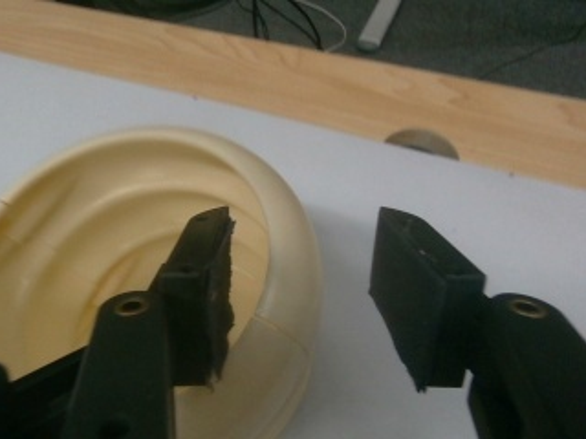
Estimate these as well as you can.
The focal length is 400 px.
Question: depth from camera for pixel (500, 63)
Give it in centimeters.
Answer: 121.2

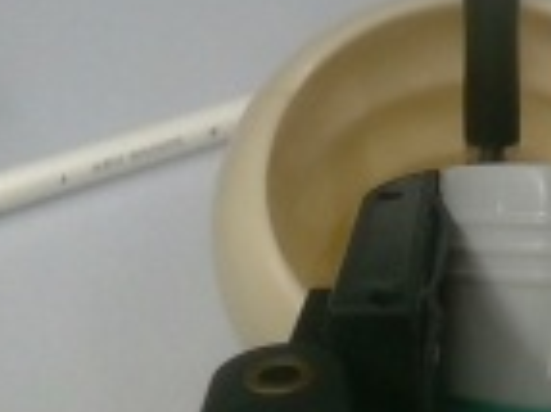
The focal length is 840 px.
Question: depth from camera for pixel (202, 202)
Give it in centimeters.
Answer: 27.3

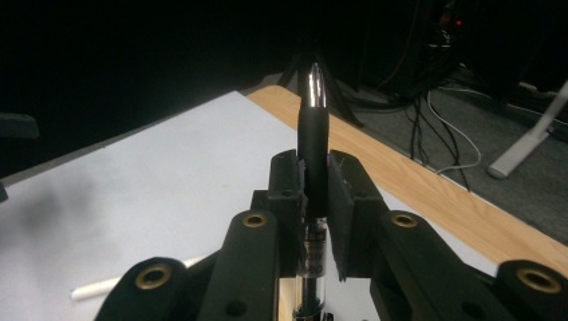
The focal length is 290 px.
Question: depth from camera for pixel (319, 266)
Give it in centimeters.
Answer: 9.4

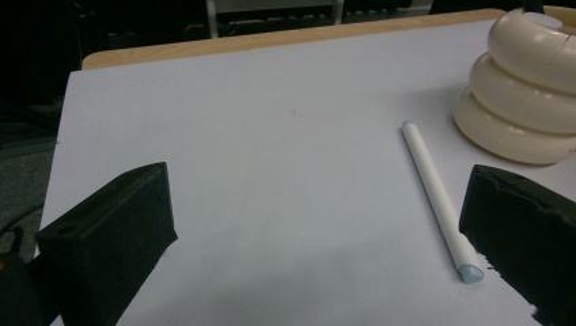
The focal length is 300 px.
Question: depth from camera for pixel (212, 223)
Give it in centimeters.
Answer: 19.2

